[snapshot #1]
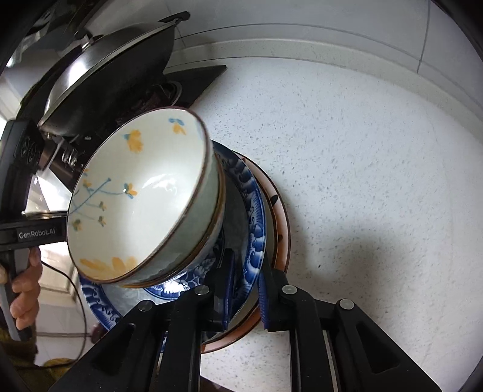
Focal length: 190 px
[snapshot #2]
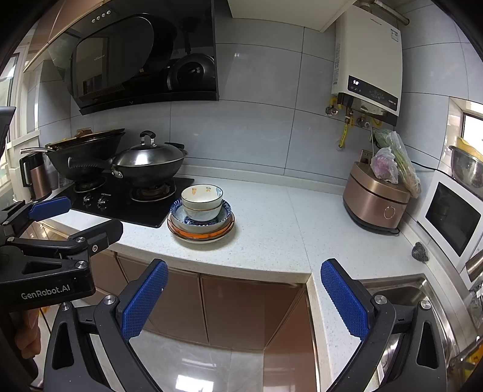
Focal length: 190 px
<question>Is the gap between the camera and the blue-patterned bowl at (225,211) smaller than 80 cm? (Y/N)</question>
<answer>Y</answer>
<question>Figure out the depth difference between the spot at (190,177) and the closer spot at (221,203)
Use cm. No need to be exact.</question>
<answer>41 cm</answer>
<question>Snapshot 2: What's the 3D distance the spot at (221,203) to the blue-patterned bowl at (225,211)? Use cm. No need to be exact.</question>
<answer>3 cm</answer>
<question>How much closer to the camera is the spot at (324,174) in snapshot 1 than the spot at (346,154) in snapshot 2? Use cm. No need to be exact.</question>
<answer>67 cm</answer>
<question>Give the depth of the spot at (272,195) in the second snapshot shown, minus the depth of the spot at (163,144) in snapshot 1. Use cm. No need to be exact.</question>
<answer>70 cm</answer>
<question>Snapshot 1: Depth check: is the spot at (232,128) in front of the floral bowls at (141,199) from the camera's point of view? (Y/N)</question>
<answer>N</answer>
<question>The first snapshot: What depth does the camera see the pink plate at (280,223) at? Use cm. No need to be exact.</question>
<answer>15 cm</answer>
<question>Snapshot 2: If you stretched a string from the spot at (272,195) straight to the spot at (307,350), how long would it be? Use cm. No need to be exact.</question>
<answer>64 cm</answer>
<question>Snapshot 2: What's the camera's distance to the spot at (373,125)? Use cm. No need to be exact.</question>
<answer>74 cm</answer>
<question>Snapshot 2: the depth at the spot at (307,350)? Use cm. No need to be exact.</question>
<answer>33 cm</answer>
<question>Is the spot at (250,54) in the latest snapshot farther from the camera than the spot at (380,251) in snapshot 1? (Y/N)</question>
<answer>Y</answer>
